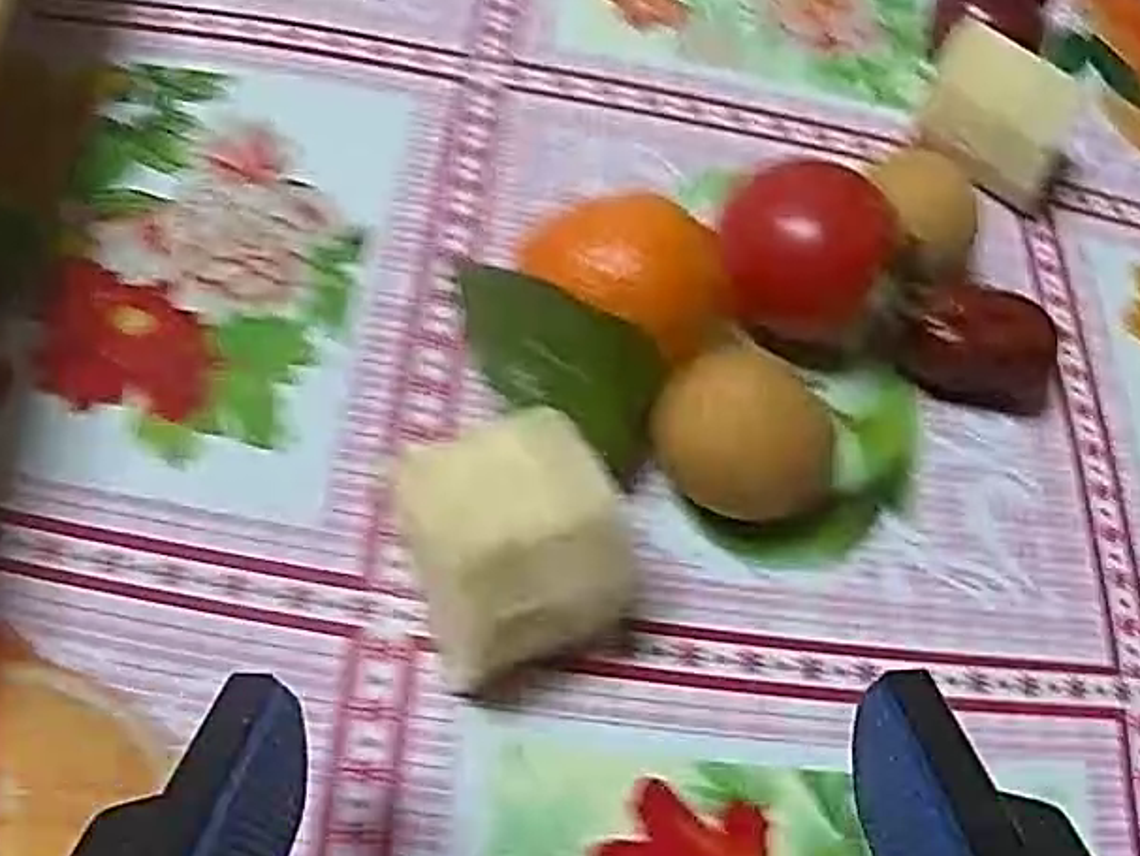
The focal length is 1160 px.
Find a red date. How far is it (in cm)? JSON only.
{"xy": [973, 345], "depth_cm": 19.6}
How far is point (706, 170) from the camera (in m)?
0.229
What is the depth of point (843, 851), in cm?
15.1
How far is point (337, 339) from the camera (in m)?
0.188
